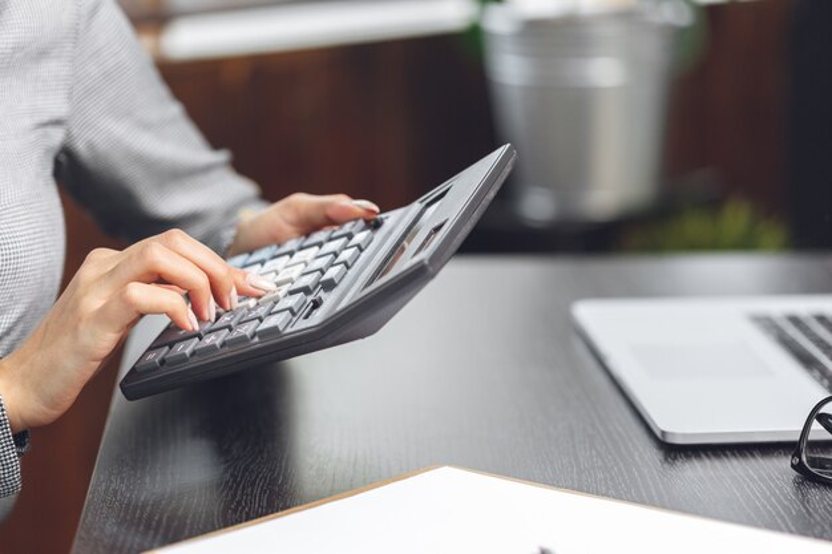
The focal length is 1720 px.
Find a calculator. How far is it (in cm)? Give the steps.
Location: (324, 286)
Edges: (125, 395), (513, 161)
Size in pixels = √((513 - 125)² + (395 - 161)²) = 453 px
Actual size ≈ 19.5 cm
Depth = focal length · actual size / size in pixels = 1720 · 19.5 / 453 = 74.0 cm
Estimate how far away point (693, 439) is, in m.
0.761
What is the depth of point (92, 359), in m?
0.758
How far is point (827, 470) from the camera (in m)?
0.730
